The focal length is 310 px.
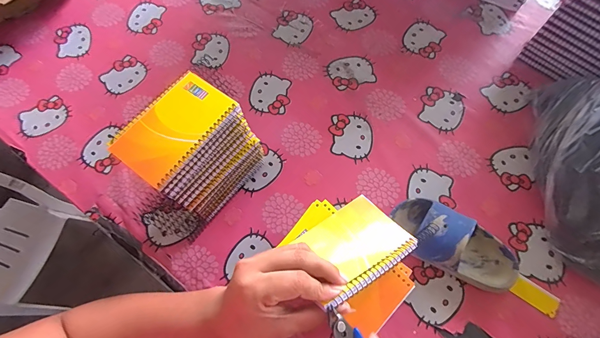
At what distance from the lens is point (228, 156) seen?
41.2 centimetres

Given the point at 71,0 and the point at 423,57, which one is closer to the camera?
the point at 423,57

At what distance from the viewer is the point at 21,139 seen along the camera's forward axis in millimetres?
535

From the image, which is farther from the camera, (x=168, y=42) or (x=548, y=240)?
(x=168, y=42)

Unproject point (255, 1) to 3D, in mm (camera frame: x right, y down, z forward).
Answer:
(-92, -347, 643)

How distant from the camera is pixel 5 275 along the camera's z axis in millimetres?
1042

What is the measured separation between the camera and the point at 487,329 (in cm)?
41.2

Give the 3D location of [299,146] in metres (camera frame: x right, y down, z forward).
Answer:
(-0.001, -0.038, 0.521)

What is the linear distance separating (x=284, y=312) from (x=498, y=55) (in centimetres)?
60.3

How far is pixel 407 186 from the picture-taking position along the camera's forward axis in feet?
1.605

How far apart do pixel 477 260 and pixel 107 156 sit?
59.7 centimetres

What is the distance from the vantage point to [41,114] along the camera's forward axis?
1.814ft

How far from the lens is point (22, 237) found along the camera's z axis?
1.057 meters

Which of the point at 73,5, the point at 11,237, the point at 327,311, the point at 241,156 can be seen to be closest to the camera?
the point at 327,311

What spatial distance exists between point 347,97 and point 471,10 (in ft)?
1.045

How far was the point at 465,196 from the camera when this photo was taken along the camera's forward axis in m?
0.481

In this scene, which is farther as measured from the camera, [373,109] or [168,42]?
[168,42]

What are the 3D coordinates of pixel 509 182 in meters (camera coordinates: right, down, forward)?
(0.331, 0.022, 0.489)

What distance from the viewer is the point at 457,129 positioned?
52.4 cm

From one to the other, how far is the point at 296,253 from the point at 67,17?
714 mm

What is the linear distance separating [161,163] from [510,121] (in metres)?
0.549

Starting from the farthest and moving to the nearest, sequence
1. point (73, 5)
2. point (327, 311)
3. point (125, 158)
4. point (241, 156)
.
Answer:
point (73, 5)
point (241, 156)
point (125, 158)
point (327, 311)

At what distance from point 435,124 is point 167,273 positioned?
484mm
